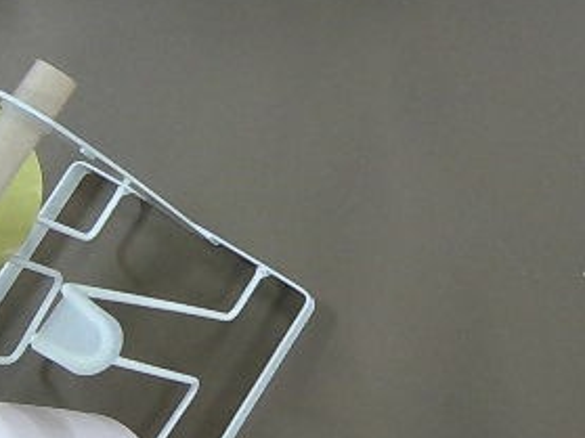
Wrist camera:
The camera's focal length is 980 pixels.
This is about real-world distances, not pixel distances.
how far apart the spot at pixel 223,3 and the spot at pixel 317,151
0.094 m
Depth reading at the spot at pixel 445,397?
0.426 m
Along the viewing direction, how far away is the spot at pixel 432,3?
0.474 m
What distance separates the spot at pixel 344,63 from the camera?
0.475 m
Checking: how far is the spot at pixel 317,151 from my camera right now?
0.466 m
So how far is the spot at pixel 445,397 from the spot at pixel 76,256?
0.185 m
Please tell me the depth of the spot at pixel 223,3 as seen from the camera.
0.495 m
